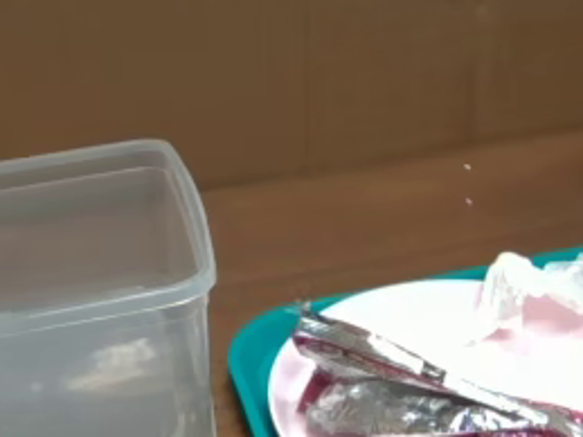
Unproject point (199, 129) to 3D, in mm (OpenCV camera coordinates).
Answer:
(-77, -72, 603)

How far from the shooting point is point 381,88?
63.2 centimetres

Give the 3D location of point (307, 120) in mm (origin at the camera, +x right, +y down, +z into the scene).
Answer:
(11, -80, 626)

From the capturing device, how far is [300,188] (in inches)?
24.18

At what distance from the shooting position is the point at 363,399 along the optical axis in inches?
12.66

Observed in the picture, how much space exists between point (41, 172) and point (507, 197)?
345mm

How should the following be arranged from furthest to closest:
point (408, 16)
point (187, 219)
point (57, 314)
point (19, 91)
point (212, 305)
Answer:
point (408, 16)
point (19, 91)
point (212, 305)
point (187, 219)
point (57, 314)

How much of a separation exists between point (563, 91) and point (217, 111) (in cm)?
30.2

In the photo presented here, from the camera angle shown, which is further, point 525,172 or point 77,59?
point 525,172

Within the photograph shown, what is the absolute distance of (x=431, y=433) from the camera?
12.06 inches

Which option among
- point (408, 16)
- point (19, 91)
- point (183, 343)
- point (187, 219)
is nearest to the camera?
point (183, 343)

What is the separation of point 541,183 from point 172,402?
39.3 centimetres

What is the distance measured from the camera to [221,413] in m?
0.363

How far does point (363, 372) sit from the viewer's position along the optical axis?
32.1 cm

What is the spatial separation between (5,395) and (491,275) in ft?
0.861

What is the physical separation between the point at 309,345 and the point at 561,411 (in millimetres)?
104

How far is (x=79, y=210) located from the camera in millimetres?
430

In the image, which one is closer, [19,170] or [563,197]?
[19,170]

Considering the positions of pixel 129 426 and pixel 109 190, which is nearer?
pixel 129 426

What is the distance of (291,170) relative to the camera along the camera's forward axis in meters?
0.641

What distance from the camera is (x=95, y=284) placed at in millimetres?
452

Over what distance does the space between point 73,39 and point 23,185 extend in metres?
0.174

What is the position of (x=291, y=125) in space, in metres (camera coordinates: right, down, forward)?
(-0.002, -0.077, 0.623)
